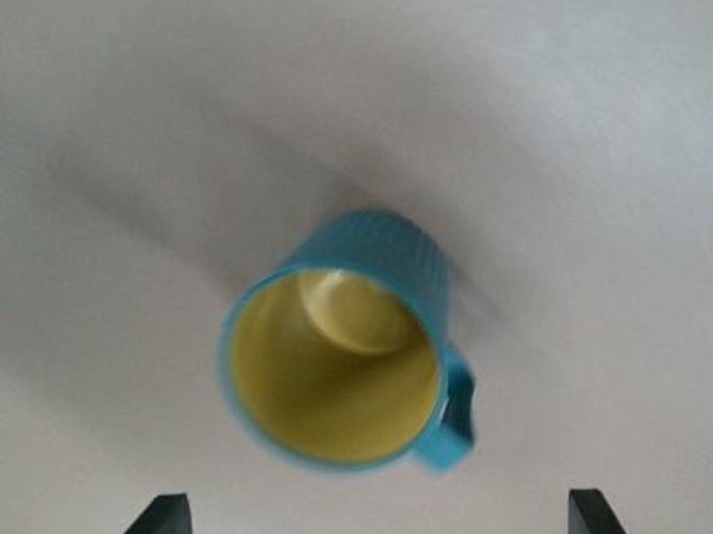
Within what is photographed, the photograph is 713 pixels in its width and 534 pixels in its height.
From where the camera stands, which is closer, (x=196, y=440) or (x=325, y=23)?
(x=325, y=23)

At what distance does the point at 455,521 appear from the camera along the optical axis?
1.131 feet

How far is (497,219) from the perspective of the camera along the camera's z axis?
0.954 ft

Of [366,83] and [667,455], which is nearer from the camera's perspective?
[366,83]

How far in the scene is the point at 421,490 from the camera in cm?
34.2

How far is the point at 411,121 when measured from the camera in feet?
0.935

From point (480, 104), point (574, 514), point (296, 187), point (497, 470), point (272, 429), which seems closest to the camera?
point (574, 514)

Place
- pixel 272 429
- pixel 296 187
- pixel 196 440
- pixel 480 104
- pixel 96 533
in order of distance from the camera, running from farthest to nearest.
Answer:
pixel 96 533, pixel 196 440, pixel 296 187, pixel 480 104, pixel 272 429

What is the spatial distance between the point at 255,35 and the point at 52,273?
16.3cm

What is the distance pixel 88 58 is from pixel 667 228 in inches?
10.83

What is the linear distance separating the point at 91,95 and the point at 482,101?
0.181 meters

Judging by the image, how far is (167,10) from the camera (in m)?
0.291

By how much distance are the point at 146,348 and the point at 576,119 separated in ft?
0.798

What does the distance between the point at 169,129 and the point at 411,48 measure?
0.390ft

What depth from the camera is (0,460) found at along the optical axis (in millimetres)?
388

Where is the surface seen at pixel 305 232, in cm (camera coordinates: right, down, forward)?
(-2.4, -1.7, 31.1)

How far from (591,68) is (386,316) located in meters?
0.146

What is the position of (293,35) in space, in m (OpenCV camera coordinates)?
(-0.027, -0.101, 0.284)

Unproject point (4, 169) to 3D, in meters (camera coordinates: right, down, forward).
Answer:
(-0.171, -0.048, 0.330)

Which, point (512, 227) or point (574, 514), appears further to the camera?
point (512, 227)

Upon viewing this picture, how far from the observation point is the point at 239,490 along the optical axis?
364 millimetres

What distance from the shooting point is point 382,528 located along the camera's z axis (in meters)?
0.354

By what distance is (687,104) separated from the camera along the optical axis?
260 millimetres
